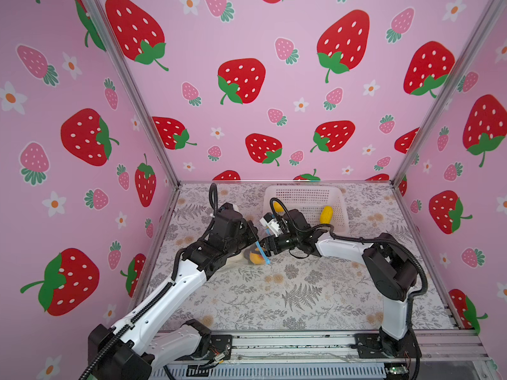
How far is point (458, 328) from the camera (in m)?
0.81
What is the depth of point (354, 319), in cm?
81.3
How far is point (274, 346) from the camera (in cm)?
77.2
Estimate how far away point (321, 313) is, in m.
0.83
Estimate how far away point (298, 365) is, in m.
0.73
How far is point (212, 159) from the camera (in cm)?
116.8
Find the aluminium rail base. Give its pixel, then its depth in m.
(440, 355), 0.740 m
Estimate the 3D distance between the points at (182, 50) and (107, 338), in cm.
87.5
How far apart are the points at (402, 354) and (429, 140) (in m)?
0.86
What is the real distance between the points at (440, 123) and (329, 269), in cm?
76.2
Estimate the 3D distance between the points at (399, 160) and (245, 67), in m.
0.86
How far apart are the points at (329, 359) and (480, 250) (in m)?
0.61
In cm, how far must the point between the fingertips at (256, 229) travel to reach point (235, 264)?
23.7
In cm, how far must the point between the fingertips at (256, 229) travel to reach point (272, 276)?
24.7
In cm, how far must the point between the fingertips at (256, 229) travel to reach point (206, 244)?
24.8
